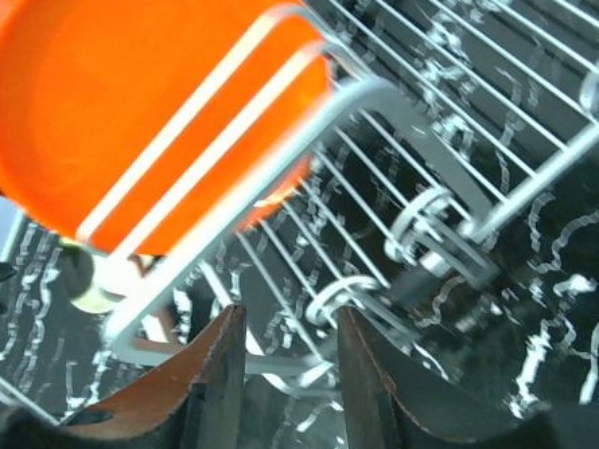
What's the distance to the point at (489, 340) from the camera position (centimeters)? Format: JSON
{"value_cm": 36.1}
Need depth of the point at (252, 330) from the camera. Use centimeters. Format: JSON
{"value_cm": 46.2}
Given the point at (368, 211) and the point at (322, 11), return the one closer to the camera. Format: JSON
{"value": "point at (368, 211)"}
